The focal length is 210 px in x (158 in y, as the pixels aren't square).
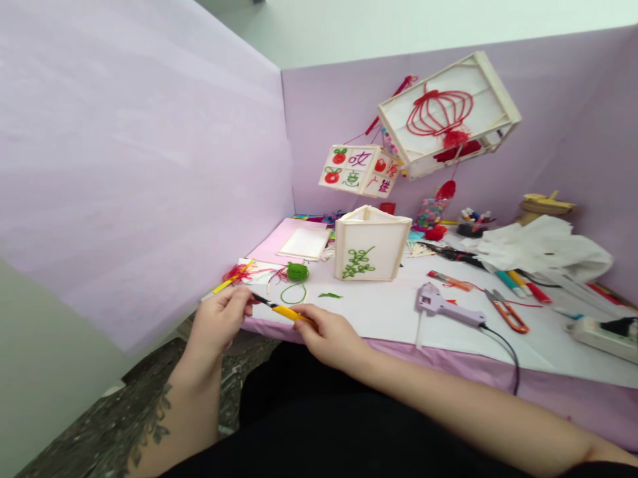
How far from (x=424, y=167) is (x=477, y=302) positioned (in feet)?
1.547

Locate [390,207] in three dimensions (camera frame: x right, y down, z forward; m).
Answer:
(0.255, -0.150, 0.762)

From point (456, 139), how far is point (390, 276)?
0.392 m

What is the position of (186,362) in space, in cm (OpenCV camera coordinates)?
(-15.1, 18.8, 23.1)

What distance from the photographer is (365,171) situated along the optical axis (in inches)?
21.00

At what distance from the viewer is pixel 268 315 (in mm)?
400

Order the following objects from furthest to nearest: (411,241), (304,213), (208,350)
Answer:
(304,213) > (411,241) > (208,350)

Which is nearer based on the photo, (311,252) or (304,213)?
(311,252)

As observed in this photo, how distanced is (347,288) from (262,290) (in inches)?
7.40

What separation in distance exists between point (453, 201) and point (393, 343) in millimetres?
642

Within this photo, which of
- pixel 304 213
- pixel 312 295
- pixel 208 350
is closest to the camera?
pixel 208 350

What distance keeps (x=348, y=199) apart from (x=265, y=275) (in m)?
0.514

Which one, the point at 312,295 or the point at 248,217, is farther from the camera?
the point at 248,217

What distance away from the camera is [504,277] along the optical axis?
0.482m

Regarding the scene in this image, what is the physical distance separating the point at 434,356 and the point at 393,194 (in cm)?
65.0

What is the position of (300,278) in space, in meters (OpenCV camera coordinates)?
(-0.043, 0.119, 0.470)

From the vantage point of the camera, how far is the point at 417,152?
1.517 feet

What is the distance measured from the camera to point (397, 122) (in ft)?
1.541

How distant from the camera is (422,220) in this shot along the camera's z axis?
741 millimetres

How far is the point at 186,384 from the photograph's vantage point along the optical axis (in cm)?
22.4

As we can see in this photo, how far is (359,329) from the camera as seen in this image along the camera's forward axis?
35.6 cm

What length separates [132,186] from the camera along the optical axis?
0.828 ft

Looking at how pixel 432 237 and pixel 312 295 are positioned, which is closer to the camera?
pixel 312 295
